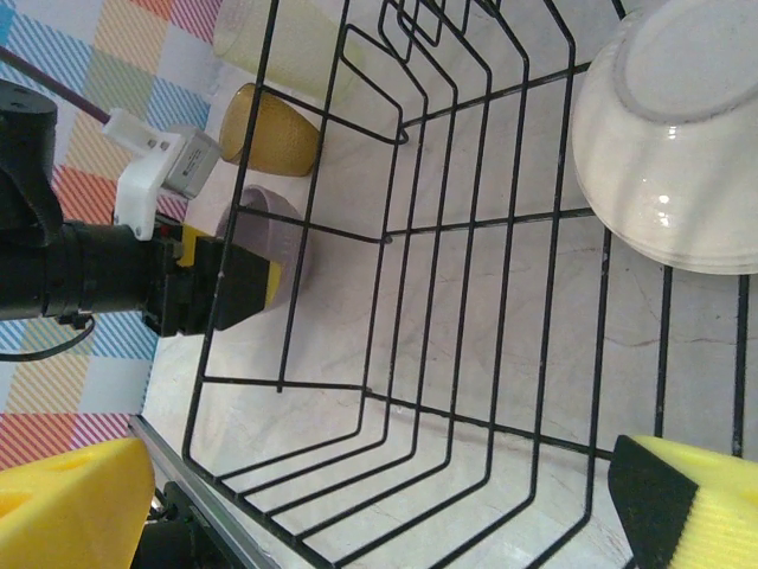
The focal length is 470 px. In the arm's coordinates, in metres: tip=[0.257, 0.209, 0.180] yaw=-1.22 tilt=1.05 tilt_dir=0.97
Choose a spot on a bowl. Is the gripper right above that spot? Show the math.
Bowl: pixel (675, 142)
Going straight down, the gripper lands at: (652, 448)
Gap right in the image ~ 0.049 m
Gap up in the image ~ 0.092 m
Image right, in the arm's axes = (cos(yaw), sin(yaw)) = (cos(-1.22), sin(-1.22)) = (0.344, -0.939)
Image up, in the arm's axes = (-sin(yaw), cos(yaw)) = (0.939, 0.344)
Move = gap right * image right + gap up * image up = 0.049 * (0.344, -0.939) + 0.092 * (0.939, 0.344) = (0.103, -0.014) m
Target = tip + move = (0.257, 0.209) + (0.103, -0.014) = (0.360, 0.195) m
Distance to move = sqrt(0.103**2 + (-0.014)**2) = 0.104 m
Lined up (within 0.02 m)? 0.104 >= 0.02, so no
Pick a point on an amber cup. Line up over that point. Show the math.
Amber cup: pixel (270, 132)
Going straight down, the gripper lands at: (652, 448)
Gap right in the image ~ -0.234 m
Gap up in the image ~ 0.259 m
Image right, in the arm's axes = (cos(yaw), sin(yaw)) = (cos(-1.22), sin(-1.22)) = (0.344, -0.939)
Image up, in the arm's axes = (-sin(yaw), cos(yaw)) = (0.939, 0.344)
Move = gap right * image right + gap up * image up = -0.234 * (0.344, -0.939) + 0.259 * (0.939, 0.344) = (0.163, 0.309) m
Target = tip + move = (0.257, 0.209) + (0.163, 0.309) = (0.420, 0.518) m
Distance to move = sqrt(0.163**2 + 0.309**2) = 0.349 m
Lined up to begin with (within 0.02 m)? 0.349 >= 0.02, so no
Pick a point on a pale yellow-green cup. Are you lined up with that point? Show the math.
Pale yellow-green cup: pixel (286, 40)
Going straight down, the gripper lands at: (652, 448)
Gap right in the image ~ -0.186 m
Gap up in the image ~ 0.312 m
Image right, in the arm's axes = (cos(yaw), sin(yaw)) = (cos(-1.22), sin(-1.22)) = (0.344, -0.939)
Image up, in the arm's axes = (-sin(yaw), cos(yaw)) = (0.939, 0.344)
Move = gap right * image right + gap up * image up = -0.186 * (0.344, -0.939) + 0.312 * (0.939, 0.344) = (0.229, 0.282) m
Target = tip + move = (0.257, 0.209) + (0.229, 0.282) = (0.486, 0.491) m
Distance to move = sqrt(0.229**2 + 0.282**2) = 0.363 m
Lined up (within 0.02 m)? 0.363 >= 0.02, so no
